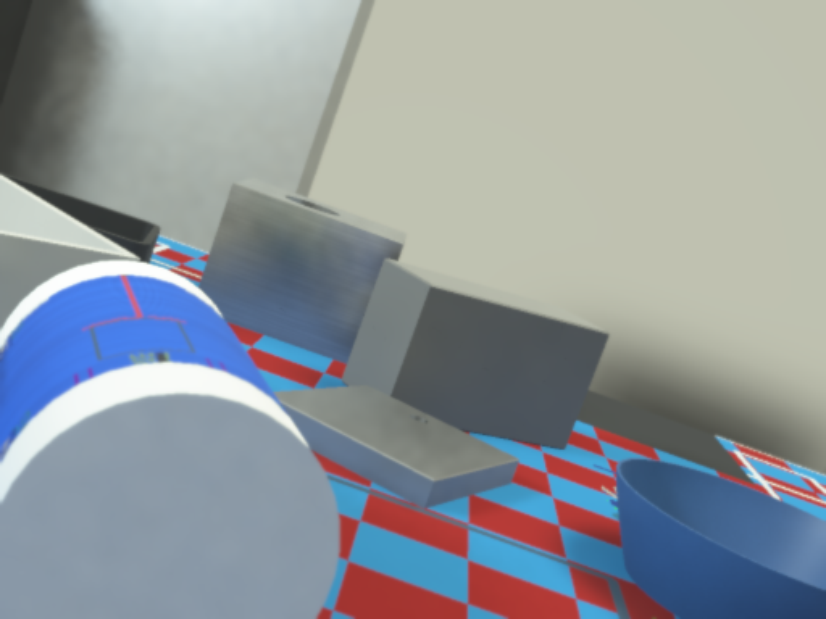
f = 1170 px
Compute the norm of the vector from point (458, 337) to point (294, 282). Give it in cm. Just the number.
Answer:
9.0
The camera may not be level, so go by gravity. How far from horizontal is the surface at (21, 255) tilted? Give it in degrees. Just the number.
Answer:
90
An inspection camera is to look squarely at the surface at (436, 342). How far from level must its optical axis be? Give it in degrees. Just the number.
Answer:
0
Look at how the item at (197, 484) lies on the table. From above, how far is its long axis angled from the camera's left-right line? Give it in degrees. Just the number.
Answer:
70
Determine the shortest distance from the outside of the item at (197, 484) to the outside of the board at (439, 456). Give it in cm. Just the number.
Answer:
6.7
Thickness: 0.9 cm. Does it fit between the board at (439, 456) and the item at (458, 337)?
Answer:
nope
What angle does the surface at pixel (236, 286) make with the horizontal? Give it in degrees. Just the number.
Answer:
90
